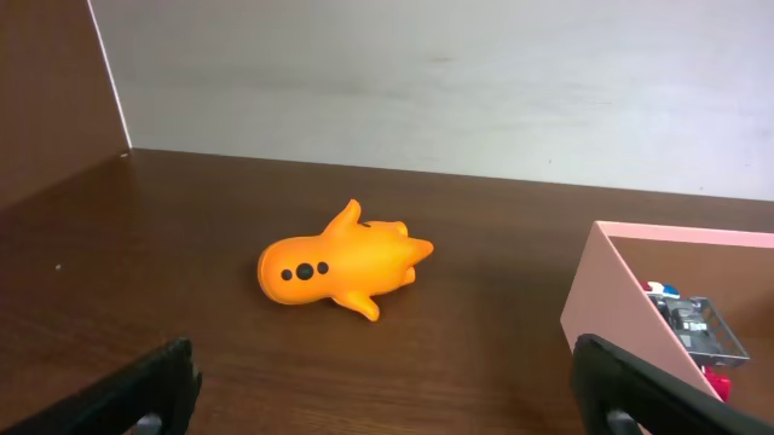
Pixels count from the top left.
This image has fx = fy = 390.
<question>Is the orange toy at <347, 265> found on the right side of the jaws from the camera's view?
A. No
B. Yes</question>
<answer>A. No</answer>
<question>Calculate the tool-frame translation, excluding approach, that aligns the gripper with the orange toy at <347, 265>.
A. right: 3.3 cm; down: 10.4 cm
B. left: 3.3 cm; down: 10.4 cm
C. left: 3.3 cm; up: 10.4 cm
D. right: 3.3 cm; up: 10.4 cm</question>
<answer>B. left: 3.3 cm; down: 10.4 cm</answer>
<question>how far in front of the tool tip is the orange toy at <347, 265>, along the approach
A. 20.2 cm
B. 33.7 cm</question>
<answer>A. 20.2 cm</answer>
